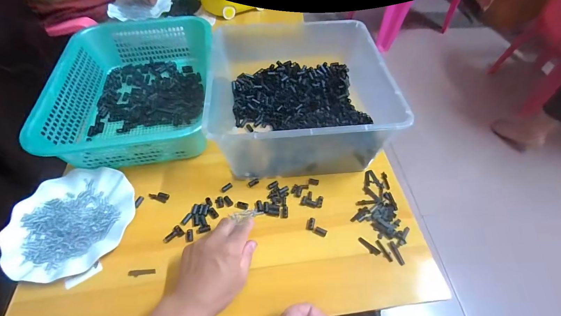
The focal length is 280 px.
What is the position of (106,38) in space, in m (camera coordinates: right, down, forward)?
(-0.405, -0.277, 0.648)

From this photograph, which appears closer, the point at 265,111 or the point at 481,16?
the point at 265,111

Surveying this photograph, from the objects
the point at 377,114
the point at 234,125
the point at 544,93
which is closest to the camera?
the point at 377,114

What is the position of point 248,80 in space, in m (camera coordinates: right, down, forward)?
(-0.068, -0.165, 0.598)

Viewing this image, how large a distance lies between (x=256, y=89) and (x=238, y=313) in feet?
1.36

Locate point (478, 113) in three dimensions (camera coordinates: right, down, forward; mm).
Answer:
(995, -225, 1401)

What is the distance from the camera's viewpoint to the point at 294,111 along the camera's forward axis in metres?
0.58

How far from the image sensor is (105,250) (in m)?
0.41

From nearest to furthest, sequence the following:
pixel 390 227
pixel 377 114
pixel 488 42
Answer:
1. pixel 390 227
2. pixel 377 114
3. pixel 488 42

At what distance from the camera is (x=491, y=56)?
4.648 ft

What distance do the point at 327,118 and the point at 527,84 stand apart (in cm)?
121.4

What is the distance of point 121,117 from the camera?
0.58 m

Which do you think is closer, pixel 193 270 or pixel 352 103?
pixel 193 270

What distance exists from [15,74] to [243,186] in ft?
2.33

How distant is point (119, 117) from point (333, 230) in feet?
1.60

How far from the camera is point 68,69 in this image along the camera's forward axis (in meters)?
0.56

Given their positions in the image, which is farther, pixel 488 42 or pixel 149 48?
pixel 488 42

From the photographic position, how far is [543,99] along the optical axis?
1.11 meters

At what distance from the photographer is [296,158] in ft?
1.68

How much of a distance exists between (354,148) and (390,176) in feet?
0.26

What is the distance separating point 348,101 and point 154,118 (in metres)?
0.41

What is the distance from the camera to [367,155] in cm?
51.3

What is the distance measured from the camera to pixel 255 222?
1.451 feet
